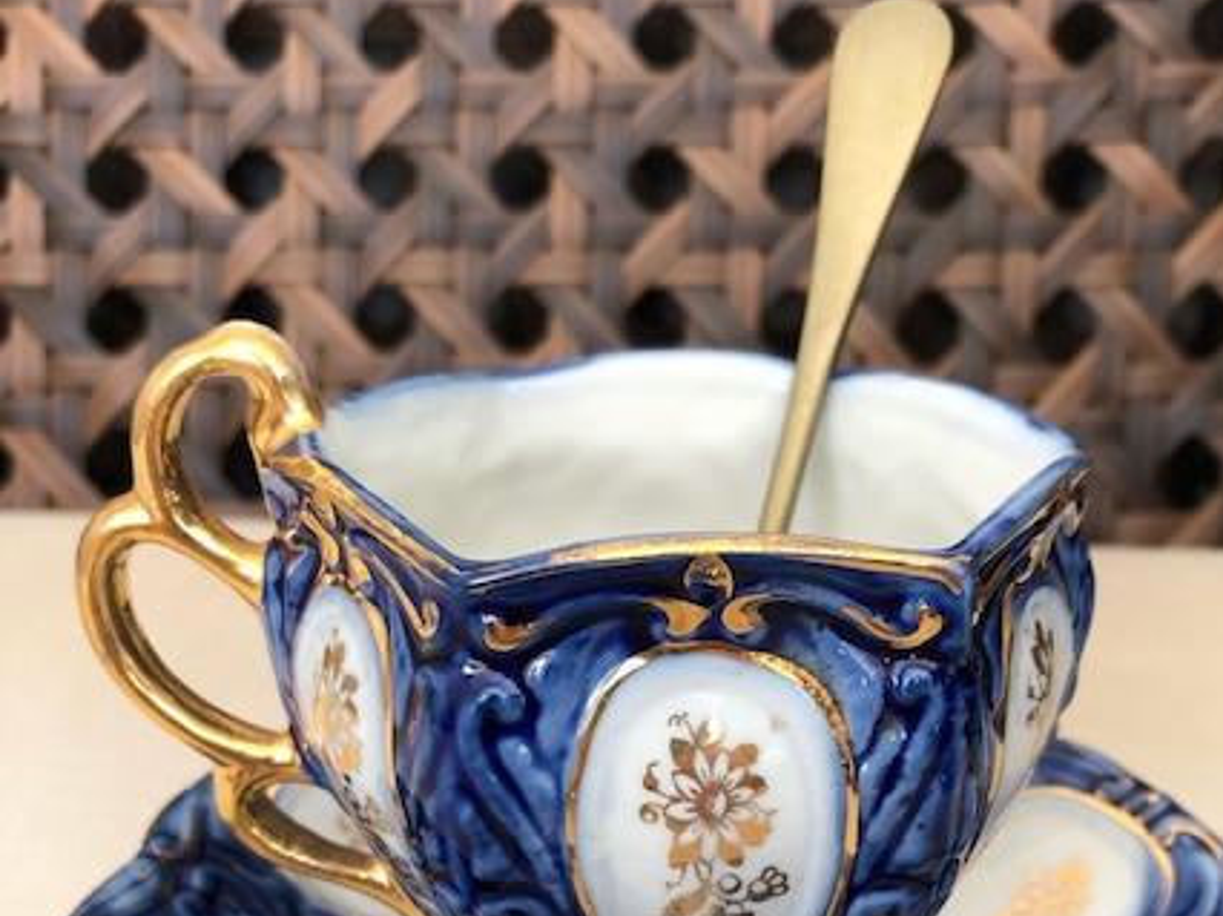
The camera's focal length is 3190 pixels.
> What depth does the camera see the teacup at?
A) 0.397 m
B) 0.126 m
C) 0.271 m
D) 0.185 m
C
> From where this photo was taken, how far away is the gold handle at (239, 569)?
A) 0.307 m
B) 0.150 m
A
